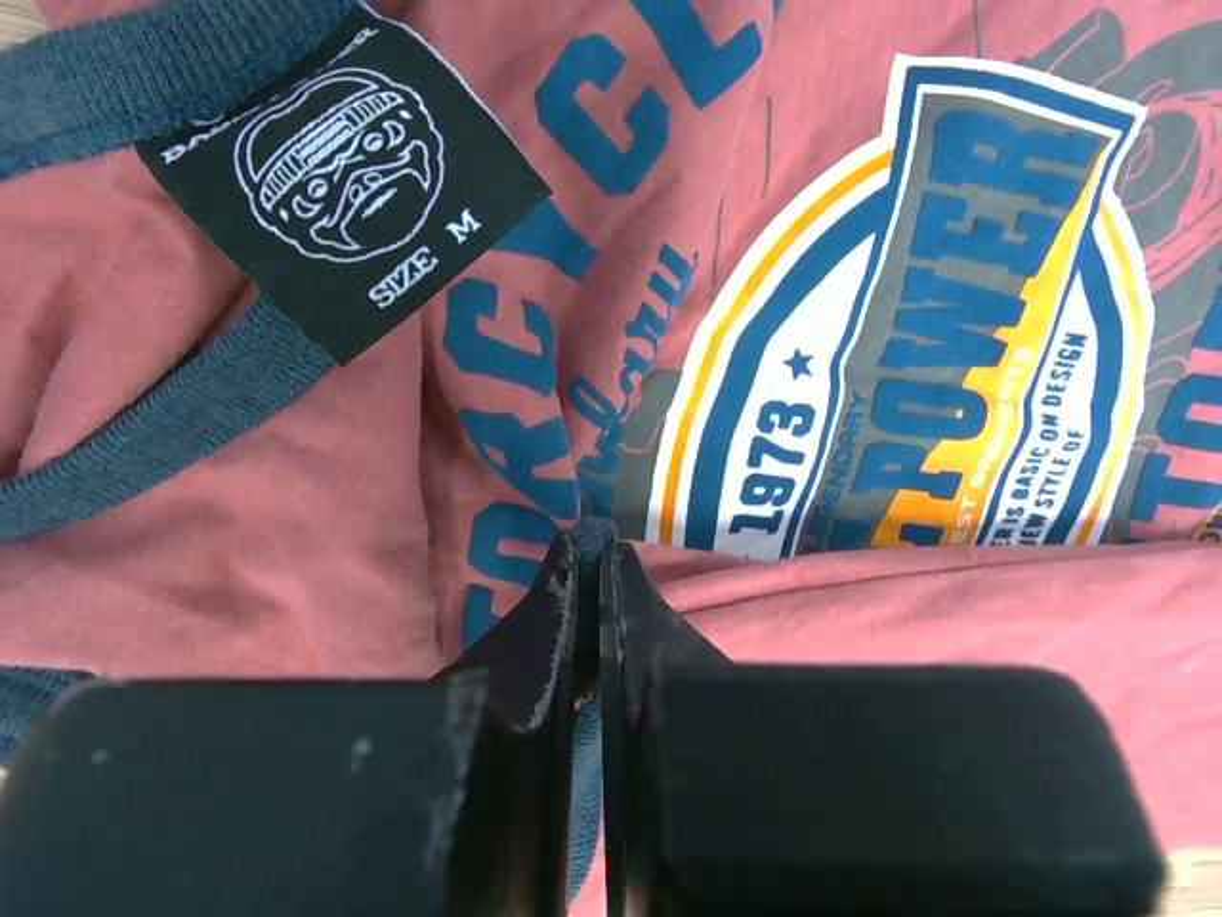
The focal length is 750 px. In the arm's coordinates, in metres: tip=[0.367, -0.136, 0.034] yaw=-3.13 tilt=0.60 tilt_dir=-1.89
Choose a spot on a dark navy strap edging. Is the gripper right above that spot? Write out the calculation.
Dark navy strap edging: pixel (107, 85)
Where the gripper would land: (583, 529)
Error right in the image ≈ -0.068 m
Error up in the image ≈ 0.081 m
Image right, in the arm's axes = (cos(yaw), sin(yaw)) = (cos(-3.13), sin(-3.13)) = (-1.000, -0.012)
Image up, in the arm's axes = (-sin(yaw), cos(yaw)) = (0.012, -1.000)
Move = error right * image right + error up * image up = -0.068 * (-1.000, -0.012) + 0.081 * (0.012, -1.000) = (0.069, -0.080) m
Goal = tip + move = (0.367, -0.136) + (0.069, -0.080) = (0.436, -0.216) m
Length of the move = sqrt(0.069^2 + (-0.080)^2) = 0.106 m
Lined up (within 0.02 m)? 0.106 >= 0.02, so no
